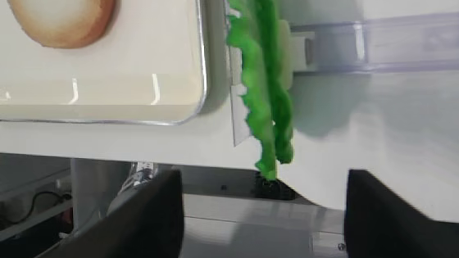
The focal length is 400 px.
[INFO] left or right from the fingertips to the tray at pixel (x=176, y=105): Left.
[INFO] the lettuce at pixel (x=262, y=61) along-axis distance ahead of gripper: 2.0 inches.
[INFO] the tray at pixel (x=176, y=105) approach depth from the gripper tips: 7.3 inches.
[INFO] sideways and up-down TCP shift to the lettuce at pixel (x=262, y=61): Left: 0.0 inches / up: 1.1 inches.
